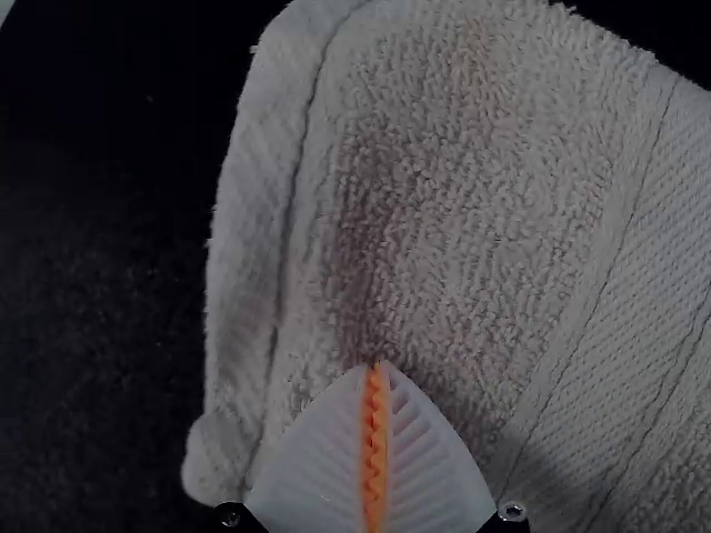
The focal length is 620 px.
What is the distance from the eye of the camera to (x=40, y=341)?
0.222m

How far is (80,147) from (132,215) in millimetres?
65

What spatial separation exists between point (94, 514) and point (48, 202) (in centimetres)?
14.0

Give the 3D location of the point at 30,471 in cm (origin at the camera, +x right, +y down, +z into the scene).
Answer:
(-14.3, 8.3, 21.3)

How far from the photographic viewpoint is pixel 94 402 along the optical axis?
0.642ft

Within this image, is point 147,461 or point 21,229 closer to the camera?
point 147,461

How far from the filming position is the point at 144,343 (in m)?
0.188

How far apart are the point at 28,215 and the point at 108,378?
11.2cm

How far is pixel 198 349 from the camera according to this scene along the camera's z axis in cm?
17.7

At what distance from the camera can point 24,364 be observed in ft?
0.744

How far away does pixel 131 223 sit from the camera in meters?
0.202

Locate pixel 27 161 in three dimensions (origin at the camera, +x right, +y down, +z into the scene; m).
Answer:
(-0.174, -0.060, 0.267)

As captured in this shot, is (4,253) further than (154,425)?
Yes

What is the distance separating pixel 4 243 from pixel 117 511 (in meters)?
0.159

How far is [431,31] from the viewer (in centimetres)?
14.0

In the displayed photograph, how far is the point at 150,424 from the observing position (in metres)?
0.181

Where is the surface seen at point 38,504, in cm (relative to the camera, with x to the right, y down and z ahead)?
(-13.8, 9.6, 20.6)

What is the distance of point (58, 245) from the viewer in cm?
22.9

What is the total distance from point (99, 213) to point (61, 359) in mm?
59

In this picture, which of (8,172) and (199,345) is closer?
(199,345)

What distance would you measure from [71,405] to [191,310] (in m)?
0.074
